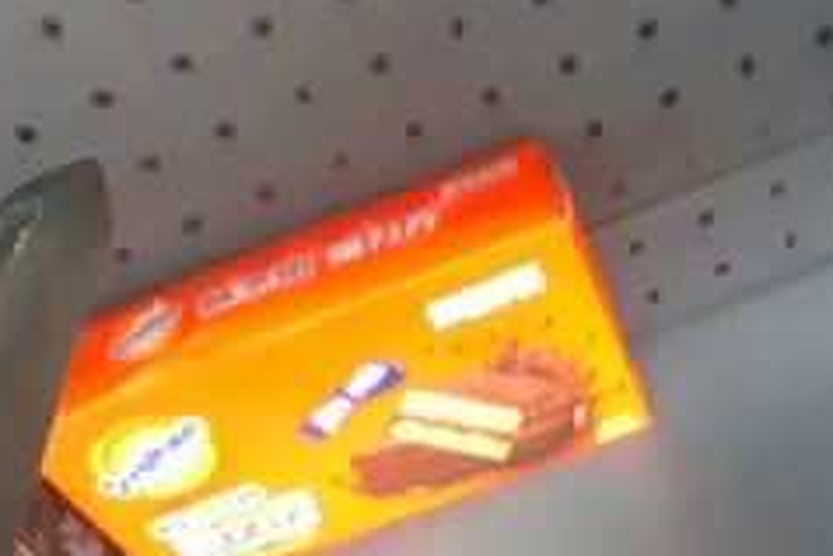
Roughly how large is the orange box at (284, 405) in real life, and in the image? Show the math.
Actual size ≈ 17.1 cm
Endpoints: (69, 494), (600, 277)
Size in pixels = √((600 - 69)² + (494 - 277)²) = 574 px
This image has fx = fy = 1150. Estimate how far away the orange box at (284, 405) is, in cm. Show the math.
Depth = focal length · actual size / size in pixels = 1150 · 17.1 / 574 = 34.3 cm
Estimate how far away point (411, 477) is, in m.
0.37
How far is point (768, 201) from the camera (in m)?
0.38
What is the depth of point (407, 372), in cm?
33.6
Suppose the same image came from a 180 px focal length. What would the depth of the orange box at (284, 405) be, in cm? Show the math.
Depth = focal length · actual size / size in pixels = 180 · 17.1 / 574 = 5.4 cm
